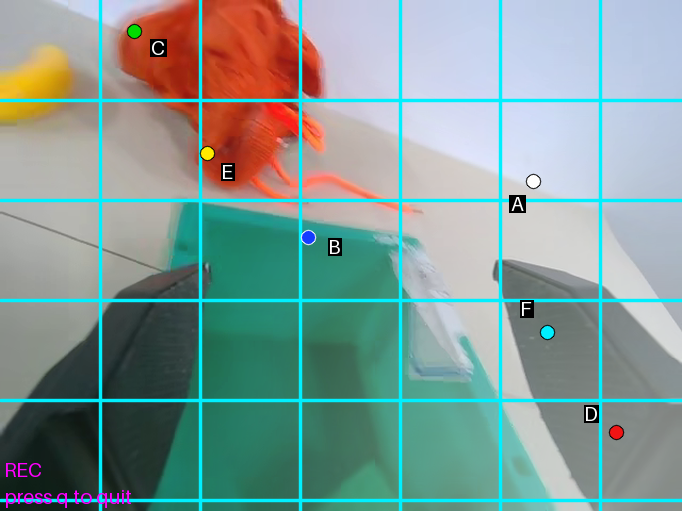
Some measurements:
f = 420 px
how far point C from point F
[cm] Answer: 43.9 centimetres
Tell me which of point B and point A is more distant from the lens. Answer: Point A
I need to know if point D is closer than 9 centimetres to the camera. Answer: Yes
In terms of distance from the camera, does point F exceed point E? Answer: No
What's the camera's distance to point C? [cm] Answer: 38.4 centimetres
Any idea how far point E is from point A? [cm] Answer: 49.4 centimetres
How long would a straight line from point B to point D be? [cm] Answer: 16.2 centimetres
